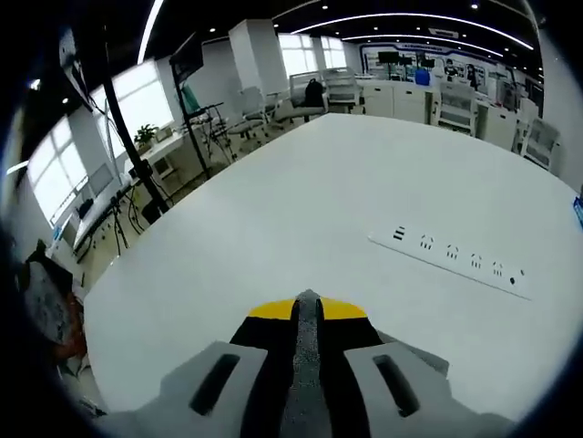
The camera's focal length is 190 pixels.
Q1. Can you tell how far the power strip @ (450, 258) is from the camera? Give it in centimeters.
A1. 19.3 centimetres

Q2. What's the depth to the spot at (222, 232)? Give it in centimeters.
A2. 32.1 centimetres

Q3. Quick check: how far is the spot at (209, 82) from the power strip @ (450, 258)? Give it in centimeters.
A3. 473.1 centimetres

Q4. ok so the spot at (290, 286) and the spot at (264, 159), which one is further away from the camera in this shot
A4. The spot at (264, 159)

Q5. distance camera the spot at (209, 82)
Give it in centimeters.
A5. 315.5 centimetres

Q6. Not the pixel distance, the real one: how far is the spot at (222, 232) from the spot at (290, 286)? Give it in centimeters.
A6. 16.8 centimetres

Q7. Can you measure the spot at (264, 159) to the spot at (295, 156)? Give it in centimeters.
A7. 9.5 centimetres

